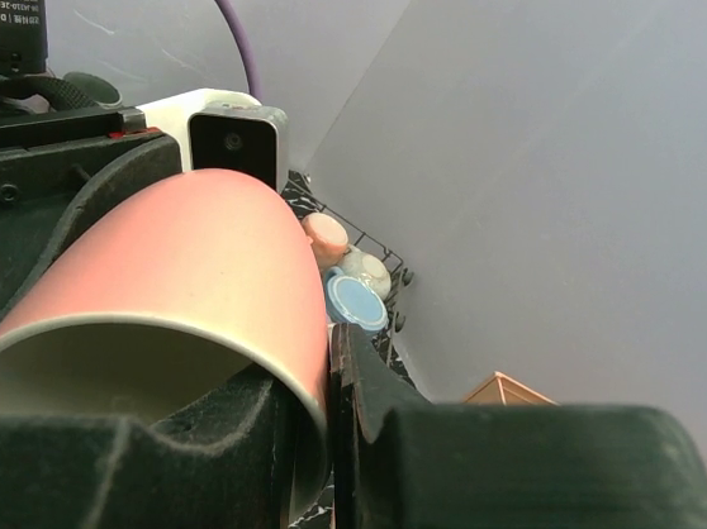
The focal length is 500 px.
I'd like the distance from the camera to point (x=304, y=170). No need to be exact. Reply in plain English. The depth of point (x=304, y=170) is 1.11 m.
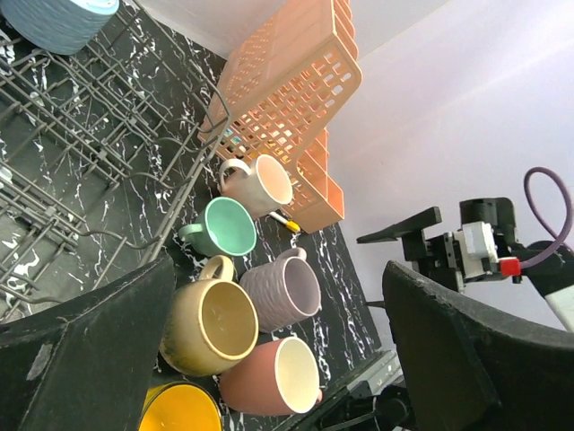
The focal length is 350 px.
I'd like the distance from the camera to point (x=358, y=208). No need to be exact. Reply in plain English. The depth of point (x=358, y=208) is 0.93 m.
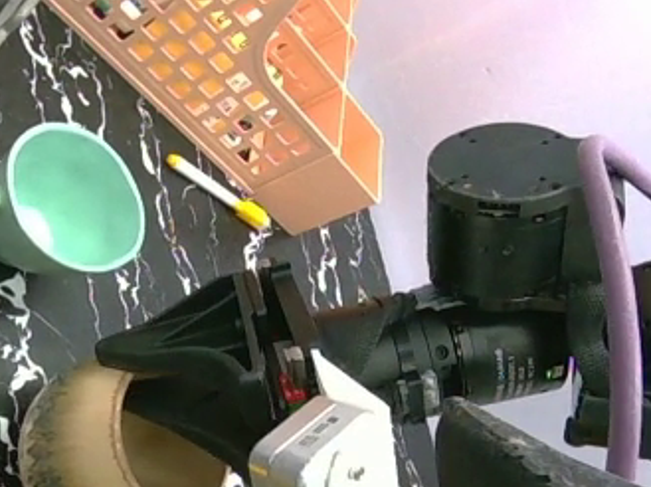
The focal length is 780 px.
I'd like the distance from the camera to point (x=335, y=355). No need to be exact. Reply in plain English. The depth of point (x=335, y=355) is 0.32 m.
